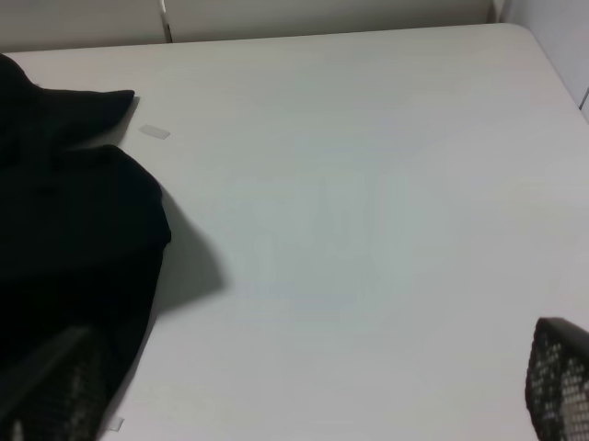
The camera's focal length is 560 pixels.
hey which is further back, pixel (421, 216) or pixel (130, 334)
Pixel (421, 216).
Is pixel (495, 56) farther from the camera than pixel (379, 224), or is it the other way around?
Pixel (495, 56).
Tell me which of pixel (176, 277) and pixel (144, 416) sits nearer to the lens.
Pixel (144, 416).
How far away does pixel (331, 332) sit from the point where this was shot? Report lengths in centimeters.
About 42.0 cm.
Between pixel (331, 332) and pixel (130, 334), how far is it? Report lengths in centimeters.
About 14.9 cm.
